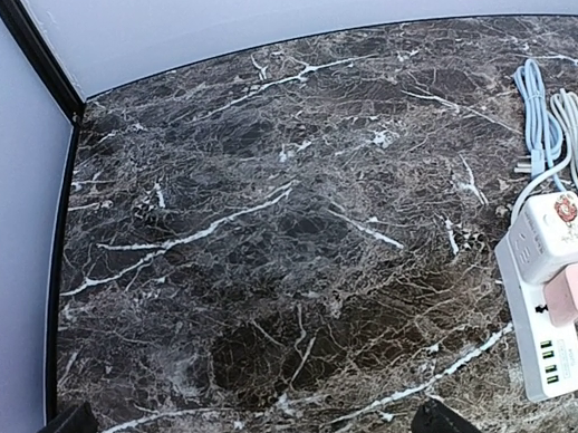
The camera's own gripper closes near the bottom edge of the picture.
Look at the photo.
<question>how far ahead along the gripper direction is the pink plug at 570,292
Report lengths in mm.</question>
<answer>122</answer>
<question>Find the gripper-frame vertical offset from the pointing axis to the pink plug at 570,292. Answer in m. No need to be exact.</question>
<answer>0.05 down</answer>
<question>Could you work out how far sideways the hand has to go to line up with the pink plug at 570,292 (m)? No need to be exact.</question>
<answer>0.25 right</answer>
